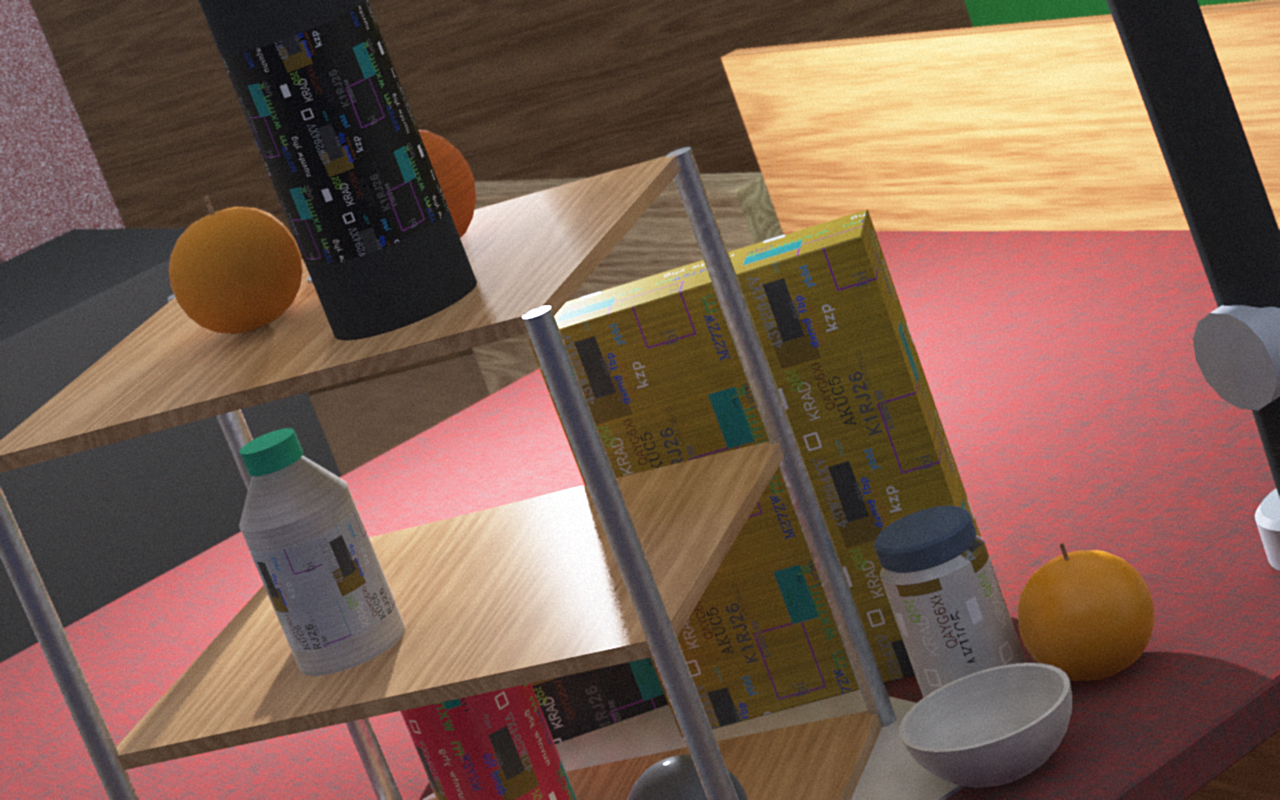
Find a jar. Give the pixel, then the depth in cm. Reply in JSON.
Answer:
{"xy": [945, 596], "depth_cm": 161.5}

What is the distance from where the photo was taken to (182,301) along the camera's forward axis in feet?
4.999

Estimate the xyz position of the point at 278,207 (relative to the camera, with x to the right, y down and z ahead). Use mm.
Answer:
(-662, -353, 5405)

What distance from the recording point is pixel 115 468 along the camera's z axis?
9.327 feet

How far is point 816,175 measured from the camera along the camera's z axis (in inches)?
108.29

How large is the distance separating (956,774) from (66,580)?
1470 millimetres

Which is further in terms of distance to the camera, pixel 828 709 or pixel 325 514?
pixel 828 709

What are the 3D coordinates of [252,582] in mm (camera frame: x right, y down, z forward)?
(-312, 147, 2373)

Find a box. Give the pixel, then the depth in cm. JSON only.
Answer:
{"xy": [841, 426], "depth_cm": 168.2}

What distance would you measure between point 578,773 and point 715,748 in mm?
333

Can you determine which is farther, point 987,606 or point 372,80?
point 987,606

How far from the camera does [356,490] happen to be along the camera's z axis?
2516 mm

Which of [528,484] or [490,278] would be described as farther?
[528,484]

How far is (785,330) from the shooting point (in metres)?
1.667

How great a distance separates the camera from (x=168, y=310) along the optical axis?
167.1 centimetres

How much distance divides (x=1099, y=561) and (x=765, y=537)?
20.1 centimetres

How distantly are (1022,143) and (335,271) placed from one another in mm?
1174

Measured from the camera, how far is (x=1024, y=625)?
1.627 meters

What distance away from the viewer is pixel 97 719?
151.9cm
